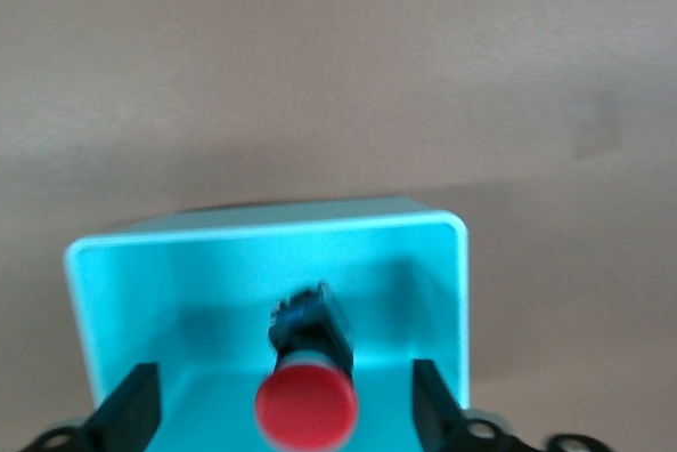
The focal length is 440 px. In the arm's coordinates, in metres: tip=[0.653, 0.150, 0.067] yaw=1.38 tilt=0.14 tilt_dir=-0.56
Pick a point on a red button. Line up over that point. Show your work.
Red button: pixel (304, 408)
Where the gripper would land: (288, 373)
Offset right in the picture ≈ 0.006 m
Offset up in the picture ≈ -0.010 m
Picture right, in the arm's axes = (cos(yaw), sin(yaw)) = (cos(1.38), sin(1.38)) = (0.190, 0.982)
Picture up, in the arm's axes = (-sin(yaw), cos(yaw)) = (-0.982, 0.190)
Move = offset right × picture right + offset up × picture up = 0.006 × (0.190, 0.982) + (-0.010) × (-0.982, 0.190) = (0.011, 0.004) m
Goal = tip + move = (0.653, 0.150) + (0.011, 0.004) = (0.664, 0.154) m
Length of the move = √(0.011² + 0.004²) = 0.012 m
Already lined up (within 0.02 m)? 0.012 < 0.02, so yes
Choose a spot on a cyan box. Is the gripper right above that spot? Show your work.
Cyan box: pixel (448, 305)
Where the gripper would land: (288, 373)
Offset right in the picture ≈ 0.062 m
Offset up in the picture ≈ 0.019 m
Picture right, in the arm's axes = (cos(yaw), sin(yaw)) = (cos(1.38), sin(1.38)) = (0.190, 0.982)
Picture up, in the arm's axes = (-sin(yaw), cos(yaw)) = (-0.982, 0.190)
Move = offset right × picture right + offset up × picture up = 0.062 × (0.190, 0.982) + 0.019 × (-0.982, 0.190) = (-0.007, 0.064) m
Goal = tip + move = (0.653, 0.150) + (-0.007, 0.064) = (0.646, 0.214) m
Length of the move = √((-0.007)² + 0.064²) = 0.064 m
Lined up (within 0.02 m)? 0.064 ≥ 0.02, so no
